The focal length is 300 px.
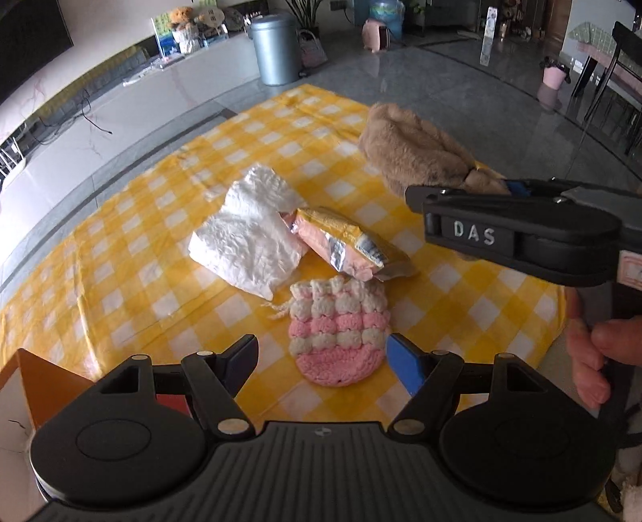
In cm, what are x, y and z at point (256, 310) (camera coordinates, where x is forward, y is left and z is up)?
(28.0, 6.3, -4.1)

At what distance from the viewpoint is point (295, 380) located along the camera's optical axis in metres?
0.243

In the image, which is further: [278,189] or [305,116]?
[305,116]

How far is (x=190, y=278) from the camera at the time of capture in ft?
1.000

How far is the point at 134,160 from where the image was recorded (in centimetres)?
115.5

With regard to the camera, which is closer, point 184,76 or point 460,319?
point 460,319

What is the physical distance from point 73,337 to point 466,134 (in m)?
1.364

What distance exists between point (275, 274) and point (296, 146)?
224 millimetres

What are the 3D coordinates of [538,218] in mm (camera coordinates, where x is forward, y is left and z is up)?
(78, -70, 16)

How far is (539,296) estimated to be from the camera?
0.857ft

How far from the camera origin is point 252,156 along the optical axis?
40.7cm

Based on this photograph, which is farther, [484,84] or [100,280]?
[484,84]

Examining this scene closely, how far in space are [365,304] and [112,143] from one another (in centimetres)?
156.0

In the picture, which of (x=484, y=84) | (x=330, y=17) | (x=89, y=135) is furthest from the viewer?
(x=330, y=17)

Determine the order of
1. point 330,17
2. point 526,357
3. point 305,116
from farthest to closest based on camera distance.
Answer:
1. point 330,17
2. point 305,116
3. point 526,357

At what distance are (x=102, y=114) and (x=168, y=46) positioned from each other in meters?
0.541

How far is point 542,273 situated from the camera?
0.247 feet

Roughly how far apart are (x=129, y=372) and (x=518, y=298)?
32.6 cm

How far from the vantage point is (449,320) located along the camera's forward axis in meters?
0.261

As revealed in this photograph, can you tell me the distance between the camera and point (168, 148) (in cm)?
116.0

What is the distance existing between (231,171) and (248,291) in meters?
0.205

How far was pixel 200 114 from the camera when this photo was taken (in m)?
1.299

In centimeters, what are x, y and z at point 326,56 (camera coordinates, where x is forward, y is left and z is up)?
(158.8, -3.1, 137.4)
